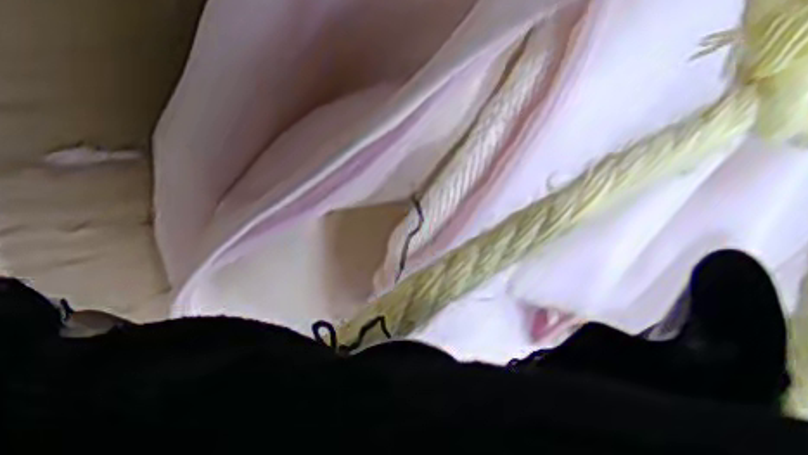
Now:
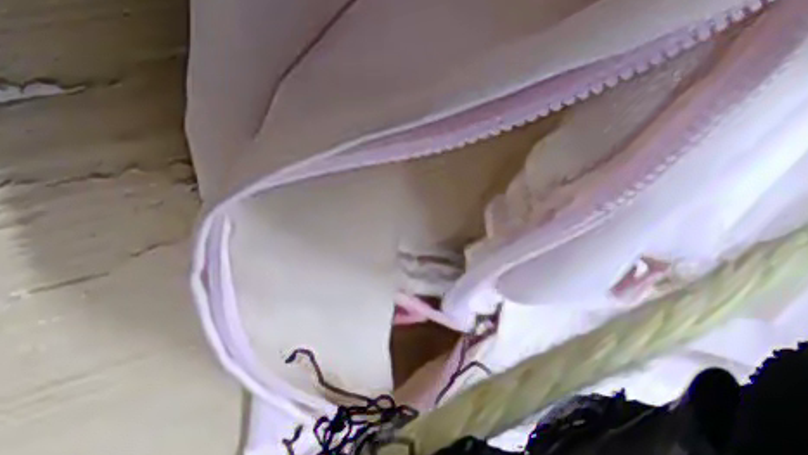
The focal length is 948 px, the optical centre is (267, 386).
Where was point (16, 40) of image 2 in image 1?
[113, 116]
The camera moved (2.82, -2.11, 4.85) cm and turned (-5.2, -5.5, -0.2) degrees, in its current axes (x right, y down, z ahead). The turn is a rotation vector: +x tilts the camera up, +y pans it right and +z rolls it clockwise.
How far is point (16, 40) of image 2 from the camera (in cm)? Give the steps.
Same point in image 1: (113, 116)
Lens distortion: small
Corrected for the turn = (113, 116) rotated by (5.2, 5.5, 0.2) degrees = (203, 23)
Disparity in x = 203 - 16 = 187 px
Pixels from centre = 203 - 267 = -64 px
Depth = (focal length * move right - pixels from centre * move ahead) / disparity = (948 * 2.82 - (-64) * 4.85) / 187 = (2673.36 - (-310.4)) / 187 = 2983.76 / 187 = 16.0 cm
